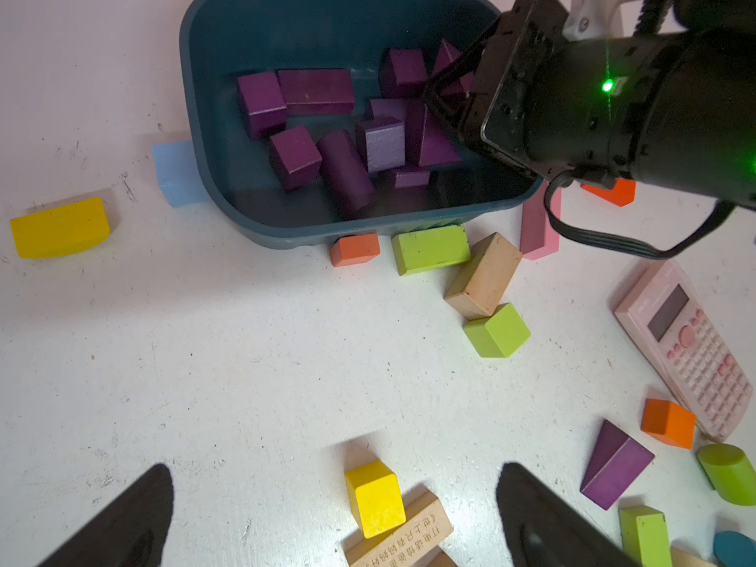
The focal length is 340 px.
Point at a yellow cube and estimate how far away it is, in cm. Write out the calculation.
Pixel: (378, 508)
Edges: (351, 507), (399, 489)
Size in the image = √((399 − 351)² + (507 − 489)²) = 51 px
Physical size ≈ 3.3 cm
Distance from the camera = focal length × physical size / size in the image = 340 × 3.3 / 51 = 22.0 cm
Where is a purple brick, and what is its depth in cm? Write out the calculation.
Pixel: (261, 96)
Edges: (241, 110), (283, 97)
Size in the image = √((283 − 241)² + (110 − 97)²) = 44 px
Physical size ≈ 3.0 cm
Distance from the camera = focal length × physical size / size in the image = 340 × 3.0 / 44 = 23.2 cm
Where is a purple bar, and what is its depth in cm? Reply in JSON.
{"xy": [318, 90], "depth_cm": 26.5}
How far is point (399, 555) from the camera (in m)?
0.224
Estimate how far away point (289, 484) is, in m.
0.231
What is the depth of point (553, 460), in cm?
27.5
